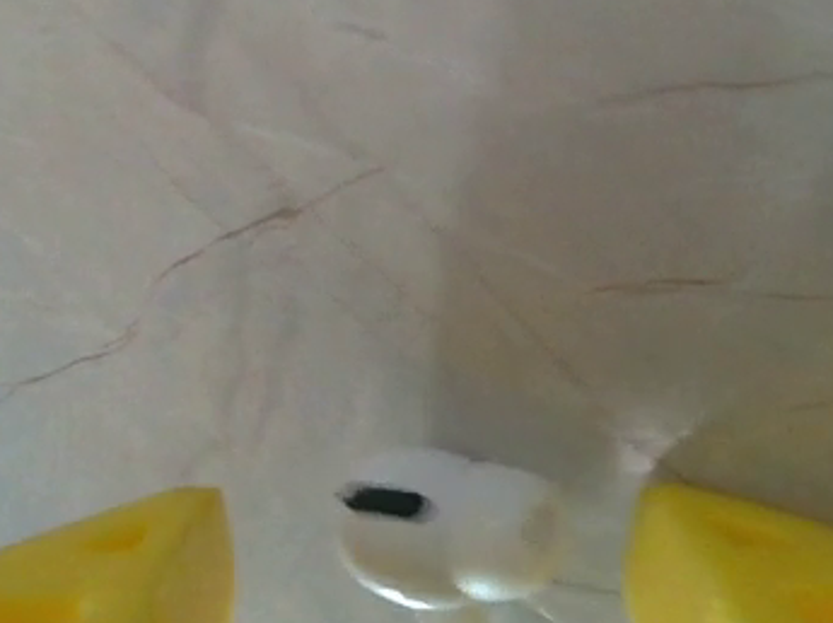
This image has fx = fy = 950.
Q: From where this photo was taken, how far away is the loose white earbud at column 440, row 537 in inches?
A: 3.6 in
